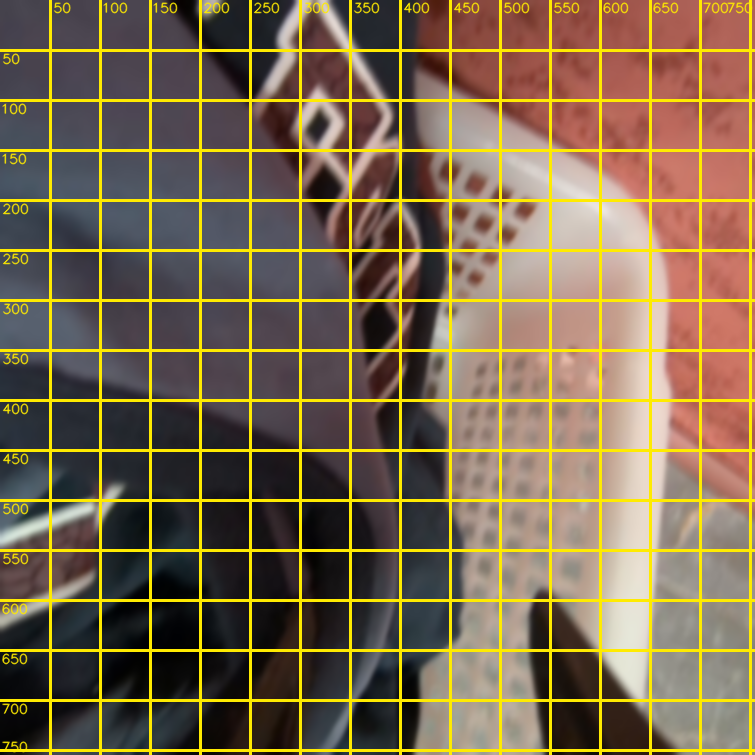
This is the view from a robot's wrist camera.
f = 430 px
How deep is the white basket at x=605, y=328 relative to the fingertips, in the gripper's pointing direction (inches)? 3.4 in
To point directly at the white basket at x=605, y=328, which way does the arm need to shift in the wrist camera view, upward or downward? up
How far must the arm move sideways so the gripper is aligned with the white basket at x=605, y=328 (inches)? right 2.8 in
